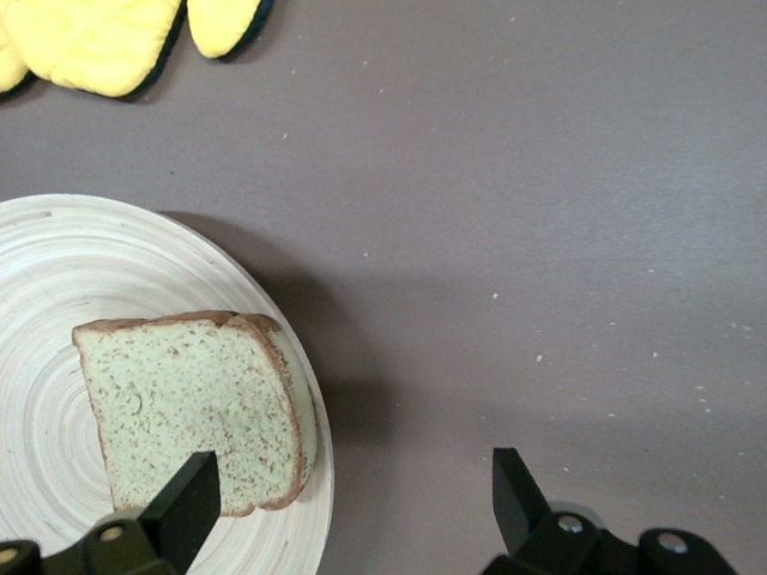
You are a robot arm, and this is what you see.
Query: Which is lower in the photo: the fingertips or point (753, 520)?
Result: Point (753, 520).
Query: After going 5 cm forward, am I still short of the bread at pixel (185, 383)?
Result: Yes.
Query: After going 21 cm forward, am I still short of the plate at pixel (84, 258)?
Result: No.
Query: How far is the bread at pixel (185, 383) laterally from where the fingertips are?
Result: 9.5 cm to the left.
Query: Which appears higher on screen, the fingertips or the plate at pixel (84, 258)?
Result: The plate at pixel (84, 258).
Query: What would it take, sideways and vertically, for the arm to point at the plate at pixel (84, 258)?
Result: 16.4 cm to the left / 6.5 cm up.
